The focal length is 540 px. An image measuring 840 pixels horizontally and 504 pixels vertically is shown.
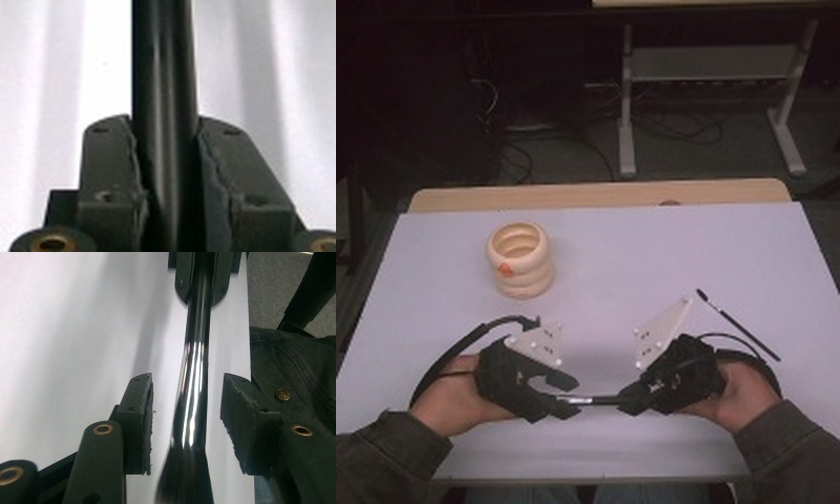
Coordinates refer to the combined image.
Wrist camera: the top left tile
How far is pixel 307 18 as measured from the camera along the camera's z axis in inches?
8.24

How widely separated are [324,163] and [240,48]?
5.1cm

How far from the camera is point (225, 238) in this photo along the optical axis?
0.259ft

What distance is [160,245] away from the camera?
9.1cm

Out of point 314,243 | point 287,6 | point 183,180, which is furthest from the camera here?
point 287,6

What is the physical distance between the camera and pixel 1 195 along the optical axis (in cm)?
18.2

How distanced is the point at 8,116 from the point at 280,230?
0.141m

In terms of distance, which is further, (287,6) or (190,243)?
(287,6)

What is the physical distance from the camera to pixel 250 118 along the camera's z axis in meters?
0.194

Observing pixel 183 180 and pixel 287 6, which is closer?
pixel 183 180

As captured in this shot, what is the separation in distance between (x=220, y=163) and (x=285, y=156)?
105mm

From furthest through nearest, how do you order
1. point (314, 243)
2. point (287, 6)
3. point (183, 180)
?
point (287, 6), point (183, 180), point (314, 243)

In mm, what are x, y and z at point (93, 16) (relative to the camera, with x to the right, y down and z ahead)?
(-30, -43, 211)

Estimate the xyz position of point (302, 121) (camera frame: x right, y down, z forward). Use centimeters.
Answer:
(4.6, -0.2, 19.3)

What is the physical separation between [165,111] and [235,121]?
9.5cm

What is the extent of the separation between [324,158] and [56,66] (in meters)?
0.101

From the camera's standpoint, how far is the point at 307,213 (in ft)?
0.594

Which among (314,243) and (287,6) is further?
(287,6)

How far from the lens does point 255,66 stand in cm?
20.2

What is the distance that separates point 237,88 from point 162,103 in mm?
99

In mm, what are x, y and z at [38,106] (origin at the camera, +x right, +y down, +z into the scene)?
(-48, -7, 196)

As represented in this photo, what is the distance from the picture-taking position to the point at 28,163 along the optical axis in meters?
0.187

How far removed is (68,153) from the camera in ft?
0.622
